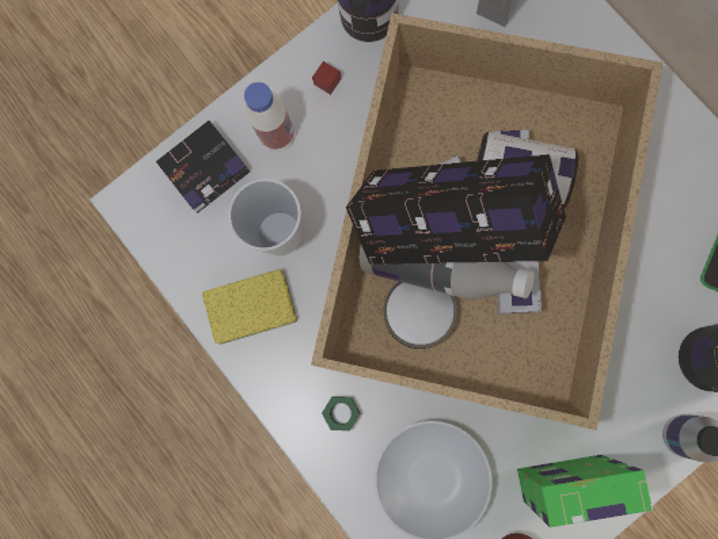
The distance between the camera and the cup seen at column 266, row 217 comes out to 1.00 metres.
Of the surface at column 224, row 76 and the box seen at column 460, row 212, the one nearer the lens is the box seen at column 460, row 212.
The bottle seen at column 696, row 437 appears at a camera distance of 0.86 metres.
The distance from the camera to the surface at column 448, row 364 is 0.96 metres.
